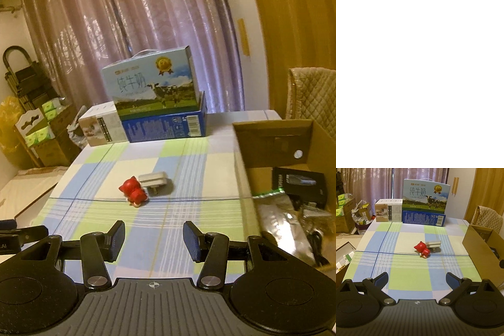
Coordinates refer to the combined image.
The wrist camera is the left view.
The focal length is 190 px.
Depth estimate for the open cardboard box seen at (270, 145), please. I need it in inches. Close to 16 in.
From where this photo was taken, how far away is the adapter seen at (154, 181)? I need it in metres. I'd estimate 0.43 m.
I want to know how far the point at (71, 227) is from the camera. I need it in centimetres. I'd estimate 42 cm.
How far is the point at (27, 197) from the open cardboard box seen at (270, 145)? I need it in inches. 54 in or so.
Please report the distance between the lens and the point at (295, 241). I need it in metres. The camera is 0.22 m from the point at (295, 241).
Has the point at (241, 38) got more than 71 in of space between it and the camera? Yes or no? No.
